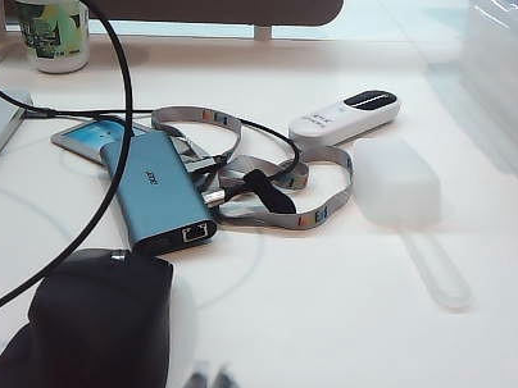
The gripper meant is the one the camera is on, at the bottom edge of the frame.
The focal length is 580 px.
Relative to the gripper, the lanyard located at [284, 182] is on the right.
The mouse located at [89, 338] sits 18.1 cm from the gripper's fingertips.
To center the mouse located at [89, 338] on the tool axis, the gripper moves 6.9 cm to the left and 12.3 cm down.
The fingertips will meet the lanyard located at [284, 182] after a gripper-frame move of 2.0 cm to the right, 16.5 cm down and 29.7 cm forward.
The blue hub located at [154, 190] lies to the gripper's left.
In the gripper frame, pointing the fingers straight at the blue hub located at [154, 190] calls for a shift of 7.0 cm to the left and 15.0 cm down.
